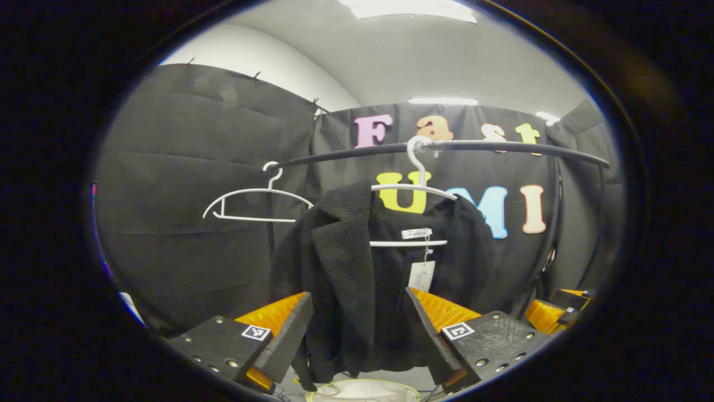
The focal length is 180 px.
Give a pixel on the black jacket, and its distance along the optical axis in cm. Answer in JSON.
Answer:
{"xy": [362, 279], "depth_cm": 18.6}

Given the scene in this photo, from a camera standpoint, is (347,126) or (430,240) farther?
(347,126)

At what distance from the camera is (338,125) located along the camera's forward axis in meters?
1.308

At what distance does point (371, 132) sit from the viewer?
3.893 feet

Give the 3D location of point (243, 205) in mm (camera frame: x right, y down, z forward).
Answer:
(-649, 10, 884)

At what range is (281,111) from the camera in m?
1.117

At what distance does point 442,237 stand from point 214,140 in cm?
115.0

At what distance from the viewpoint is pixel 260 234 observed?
0.976 m

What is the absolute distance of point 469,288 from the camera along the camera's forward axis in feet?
0.813

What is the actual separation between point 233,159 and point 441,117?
1.345m

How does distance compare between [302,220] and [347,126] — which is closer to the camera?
[302,220]

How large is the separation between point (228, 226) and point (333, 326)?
2.936 feet

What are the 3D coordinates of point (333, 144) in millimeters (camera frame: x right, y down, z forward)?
(-174, -514, 1302)

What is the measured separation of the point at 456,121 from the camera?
0.901m

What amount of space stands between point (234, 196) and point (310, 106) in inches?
43.72

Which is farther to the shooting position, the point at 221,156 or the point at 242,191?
the point at 221,156

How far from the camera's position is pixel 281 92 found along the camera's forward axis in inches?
43.28

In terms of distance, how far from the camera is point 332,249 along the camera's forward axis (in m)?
0.185
